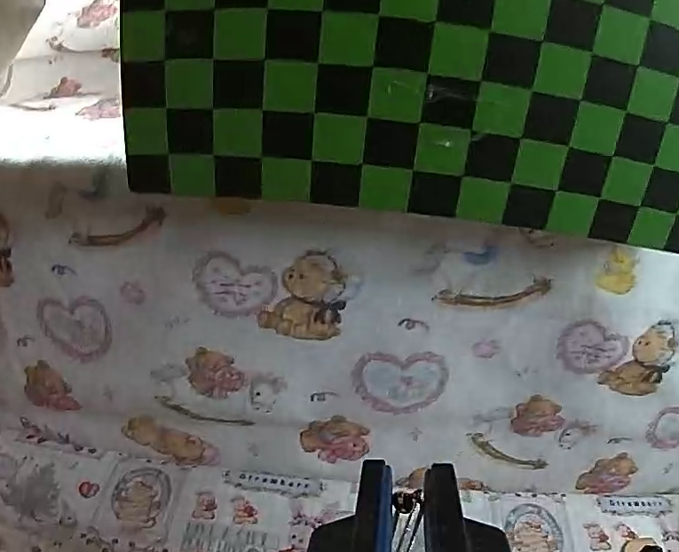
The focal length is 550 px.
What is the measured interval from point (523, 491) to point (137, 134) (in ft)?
0.722

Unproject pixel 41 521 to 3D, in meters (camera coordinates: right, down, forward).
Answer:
(-0.134, 0.101, 0.195)

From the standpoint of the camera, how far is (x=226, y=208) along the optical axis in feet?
0.562

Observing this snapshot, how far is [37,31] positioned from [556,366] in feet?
0.998

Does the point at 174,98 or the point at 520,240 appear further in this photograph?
the point at 520,240

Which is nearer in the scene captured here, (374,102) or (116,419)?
(374,102)

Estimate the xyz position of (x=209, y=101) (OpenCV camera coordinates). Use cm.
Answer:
(-3.4, -4.5, 13.3)

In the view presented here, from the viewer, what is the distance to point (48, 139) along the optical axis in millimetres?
185

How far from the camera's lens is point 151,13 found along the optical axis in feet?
0.395

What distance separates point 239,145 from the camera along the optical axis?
0.139 meters

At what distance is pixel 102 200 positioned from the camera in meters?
0.173

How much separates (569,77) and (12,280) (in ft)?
0.675

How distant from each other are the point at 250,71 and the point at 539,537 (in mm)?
213

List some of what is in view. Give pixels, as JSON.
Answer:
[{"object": "thin silver chain", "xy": [404, 535]}]

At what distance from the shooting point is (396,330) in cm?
19.2

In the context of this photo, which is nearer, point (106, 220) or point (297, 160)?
point (297, 160)

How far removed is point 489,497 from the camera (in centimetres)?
22.6

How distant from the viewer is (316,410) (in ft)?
0.700
